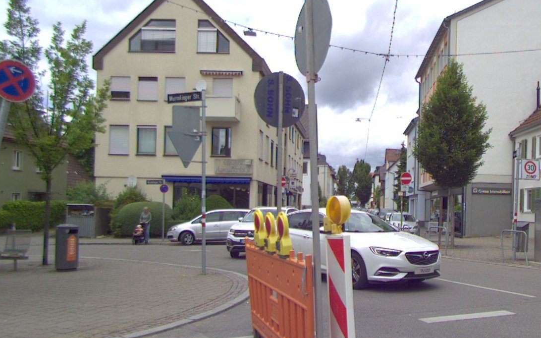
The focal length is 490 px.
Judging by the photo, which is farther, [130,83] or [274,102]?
[130,83]

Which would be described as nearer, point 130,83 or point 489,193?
point 489,193

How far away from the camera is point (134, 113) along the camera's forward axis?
102 ft

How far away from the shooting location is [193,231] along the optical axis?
22.4m

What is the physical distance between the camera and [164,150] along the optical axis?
3063 centimetres

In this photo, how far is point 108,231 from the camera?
29578 mm

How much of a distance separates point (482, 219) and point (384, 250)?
19856 mm

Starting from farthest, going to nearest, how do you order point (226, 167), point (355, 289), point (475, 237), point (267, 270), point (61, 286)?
point (226, 167), point (475, 237), point (61, 286), point (355, 289), point (267, 270)

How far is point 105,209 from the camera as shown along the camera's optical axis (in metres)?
29.5

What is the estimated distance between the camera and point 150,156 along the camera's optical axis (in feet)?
100

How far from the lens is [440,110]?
58.9ft

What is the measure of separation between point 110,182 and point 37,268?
1956 cm

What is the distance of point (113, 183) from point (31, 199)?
731cm

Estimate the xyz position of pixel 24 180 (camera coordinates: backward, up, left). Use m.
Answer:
(-37.75, -0.92, 17.44)

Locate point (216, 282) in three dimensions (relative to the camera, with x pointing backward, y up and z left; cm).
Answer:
(-951, -210, 101)

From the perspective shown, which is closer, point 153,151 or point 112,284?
point 112,284

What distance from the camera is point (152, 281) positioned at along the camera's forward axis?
9.56 metres

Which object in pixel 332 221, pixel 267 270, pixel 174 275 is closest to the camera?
pixel 332 221

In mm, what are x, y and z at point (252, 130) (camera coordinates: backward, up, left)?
(-29772, 2188, 973)

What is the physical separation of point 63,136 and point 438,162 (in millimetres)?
12602

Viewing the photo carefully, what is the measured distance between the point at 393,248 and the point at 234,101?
21877 mm

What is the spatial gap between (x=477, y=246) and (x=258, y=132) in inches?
681

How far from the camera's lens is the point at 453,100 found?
1784 centimetres
